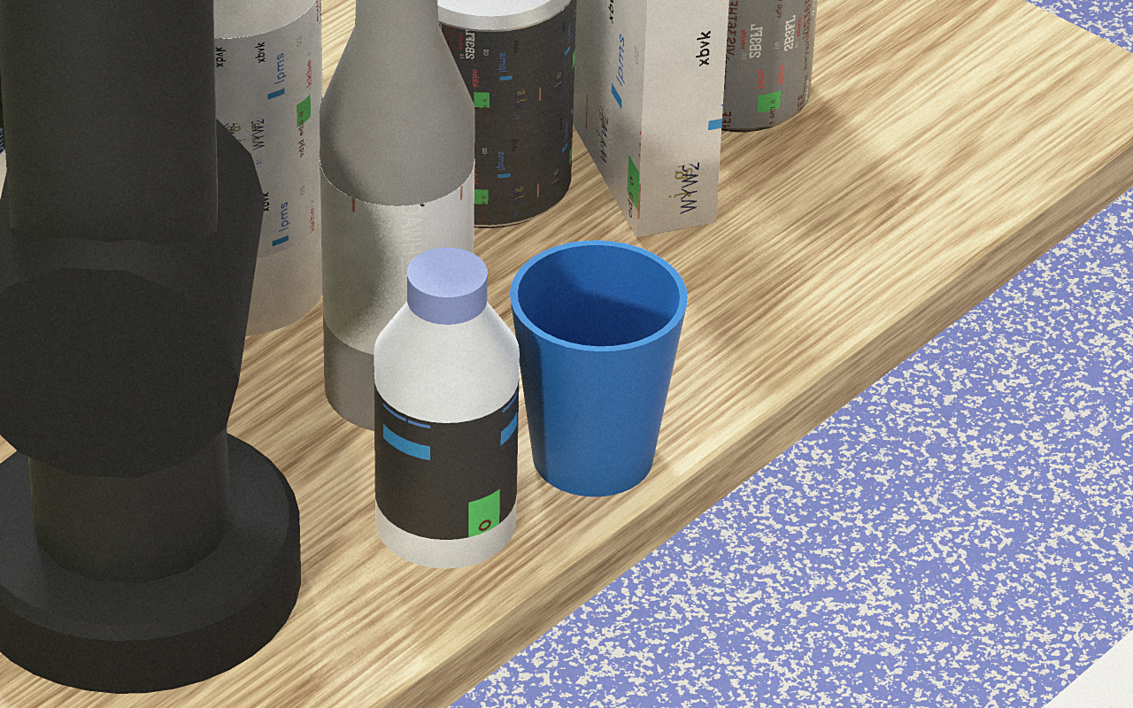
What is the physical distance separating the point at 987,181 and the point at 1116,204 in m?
1.540

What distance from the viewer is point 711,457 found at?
5.360ft

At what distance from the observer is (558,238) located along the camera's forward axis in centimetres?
173.9

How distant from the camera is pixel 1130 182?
1.820 metres

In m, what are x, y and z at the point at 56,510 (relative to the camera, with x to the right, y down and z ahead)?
(-0.188, 0.058, 1.503)

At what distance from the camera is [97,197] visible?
4.596 feet

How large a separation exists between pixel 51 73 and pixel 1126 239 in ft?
6.520

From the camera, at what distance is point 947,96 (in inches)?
71.88

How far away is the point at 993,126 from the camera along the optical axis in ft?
5.935

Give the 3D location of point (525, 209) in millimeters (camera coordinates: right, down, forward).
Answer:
(-18, -62, 1737)

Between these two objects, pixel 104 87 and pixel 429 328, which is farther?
pixel 429 328

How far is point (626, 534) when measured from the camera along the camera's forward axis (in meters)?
1.606

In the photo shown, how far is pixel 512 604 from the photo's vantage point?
1564 millimetres

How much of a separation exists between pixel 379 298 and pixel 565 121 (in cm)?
17.0

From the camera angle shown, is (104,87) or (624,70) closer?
(104,87)

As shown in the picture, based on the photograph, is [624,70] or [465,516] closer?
[465,516]

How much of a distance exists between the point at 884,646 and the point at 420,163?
1392 mm
